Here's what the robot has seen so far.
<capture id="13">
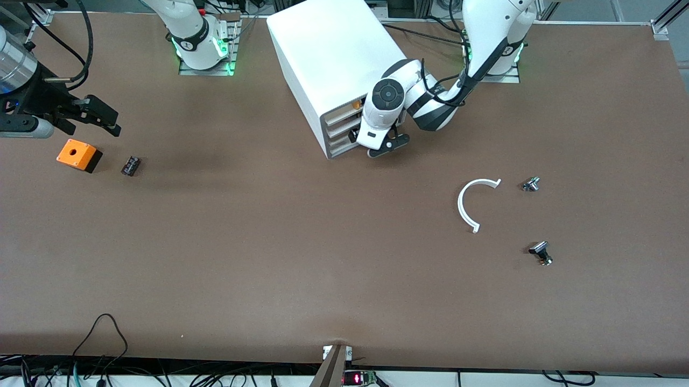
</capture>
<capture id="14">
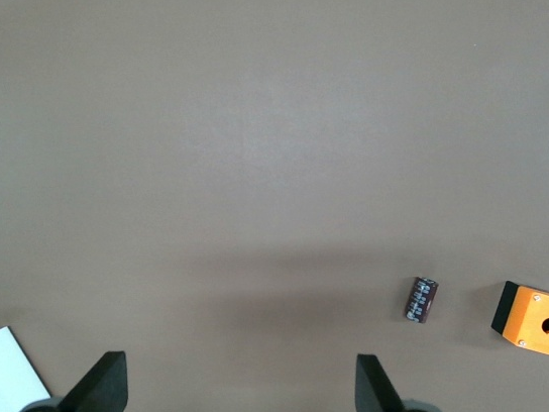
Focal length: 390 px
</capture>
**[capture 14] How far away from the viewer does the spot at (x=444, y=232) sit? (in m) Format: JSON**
{"estimate_m": 0.57}

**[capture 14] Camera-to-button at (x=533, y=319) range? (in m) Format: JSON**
{"estimate_m": 0.51}

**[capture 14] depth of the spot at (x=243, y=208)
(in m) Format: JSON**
{"estimate_m": 0.58}

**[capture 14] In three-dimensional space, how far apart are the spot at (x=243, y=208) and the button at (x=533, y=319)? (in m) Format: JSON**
{"estimate_m": 0.42}

